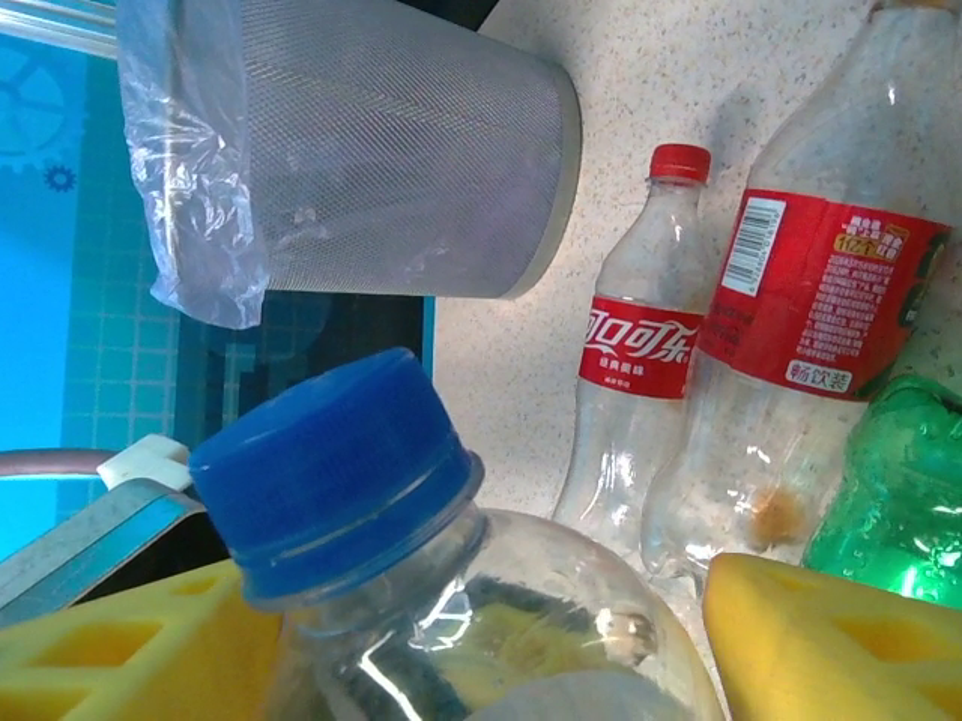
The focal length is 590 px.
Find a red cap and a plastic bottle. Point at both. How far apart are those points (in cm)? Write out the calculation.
Red cap: at (672, 161), depth ≈ 29.7 cm
Plastic bottle: at (850, 206), depth ≈ 18.8 cm
Offset in the image plane ≈ 5.7 cm
Depth offset = 29.7 - 18.8 = 10.9 cm
Total distance = √(offset in the image plane² + depth offset²) = √(5.7² + 10.9²) = 12.3 cm
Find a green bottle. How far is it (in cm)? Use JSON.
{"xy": [890, 532], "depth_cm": 17.6}
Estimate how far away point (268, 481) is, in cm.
6.3
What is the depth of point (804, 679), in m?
0.067
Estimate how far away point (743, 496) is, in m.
0.232
